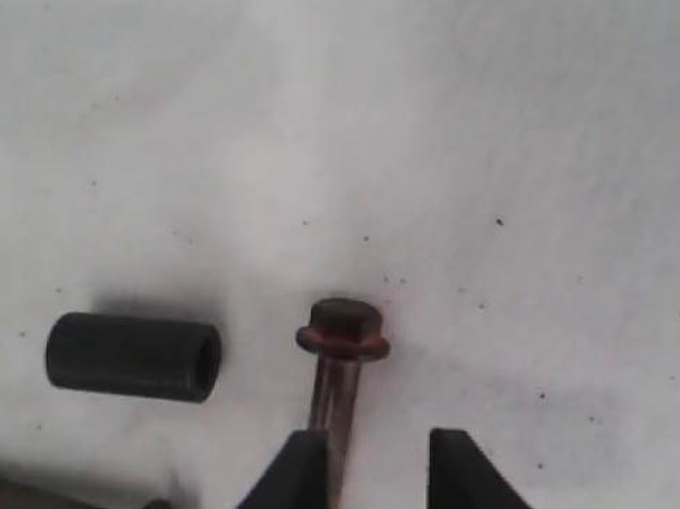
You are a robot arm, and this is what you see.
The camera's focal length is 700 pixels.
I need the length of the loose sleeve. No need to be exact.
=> 0.04 m
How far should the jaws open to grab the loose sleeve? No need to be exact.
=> 0.02 m
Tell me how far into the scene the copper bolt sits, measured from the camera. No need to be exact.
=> 0.15 m
